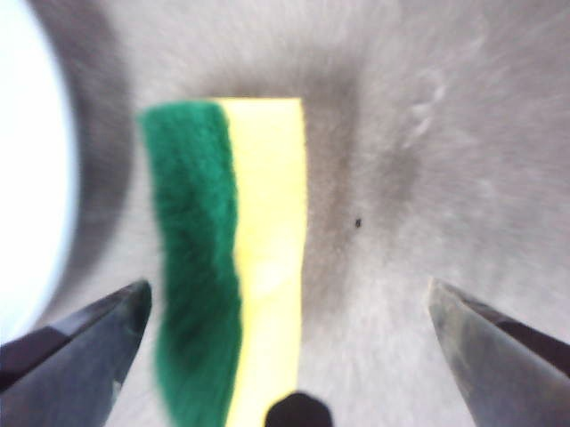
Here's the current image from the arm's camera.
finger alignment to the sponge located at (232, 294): 0.02 m left, then 0.01 m down
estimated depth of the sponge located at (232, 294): 0.14 m
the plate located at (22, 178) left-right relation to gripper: left
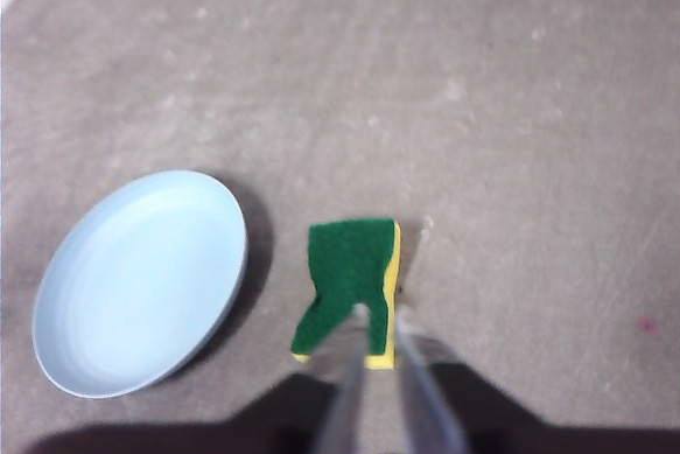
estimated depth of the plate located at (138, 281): 0.46 m
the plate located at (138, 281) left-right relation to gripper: left
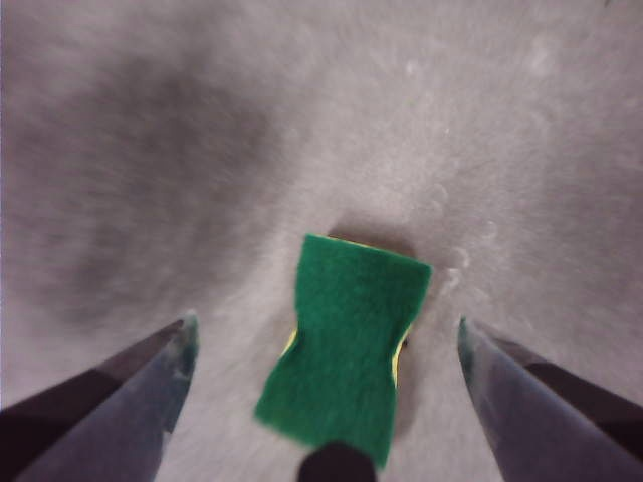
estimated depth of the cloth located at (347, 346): 0.23 m
